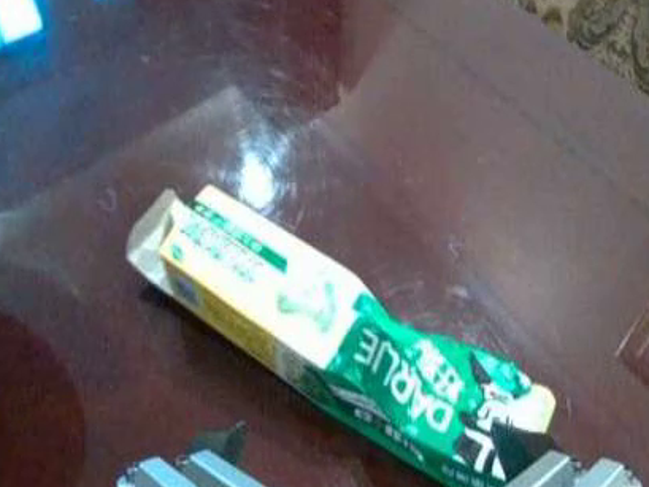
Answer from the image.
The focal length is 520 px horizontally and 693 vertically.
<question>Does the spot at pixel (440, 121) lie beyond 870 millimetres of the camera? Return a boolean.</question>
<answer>false</answer>
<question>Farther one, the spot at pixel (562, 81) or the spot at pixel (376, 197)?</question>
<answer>the spot at pixel (562, 81)</answer>
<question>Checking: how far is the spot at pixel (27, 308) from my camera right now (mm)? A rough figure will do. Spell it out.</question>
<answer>two hundred ninety-five millimetres</answer>
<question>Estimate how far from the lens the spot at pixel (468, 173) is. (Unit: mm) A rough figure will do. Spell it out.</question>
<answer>three hundred seventy-seven millimetres</answer>
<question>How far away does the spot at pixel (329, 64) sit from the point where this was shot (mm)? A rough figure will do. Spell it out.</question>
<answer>four hundred thirty-eight millimetres</answer>
